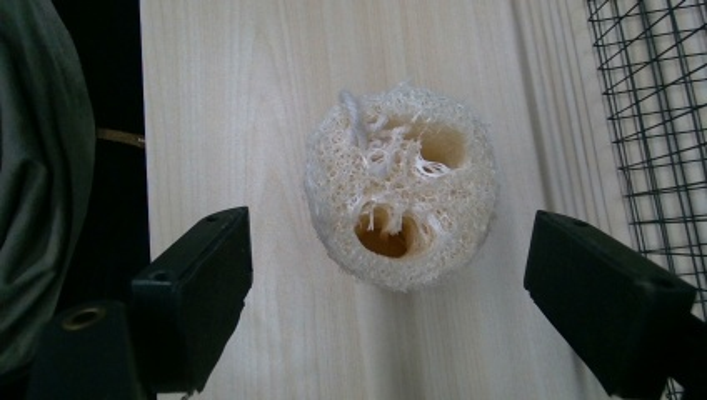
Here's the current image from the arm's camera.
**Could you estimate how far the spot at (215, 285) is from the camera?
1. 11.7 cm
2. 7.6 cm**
2

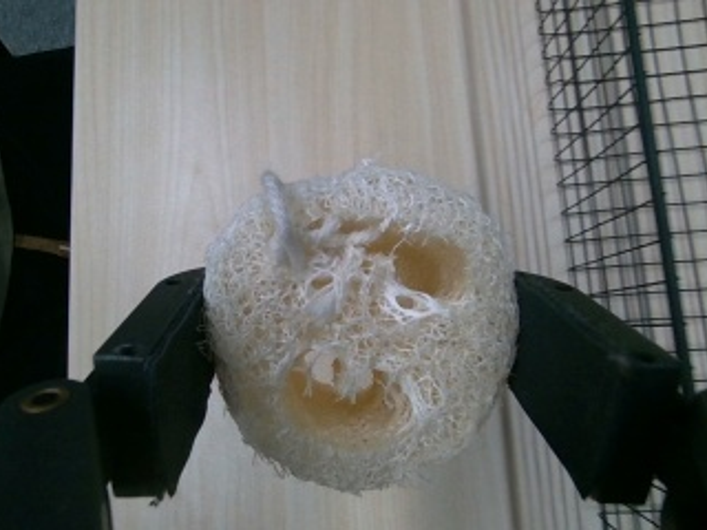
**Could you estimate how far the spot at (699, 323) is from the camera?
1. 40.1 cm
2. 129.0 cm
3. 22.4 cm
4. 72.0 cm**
3

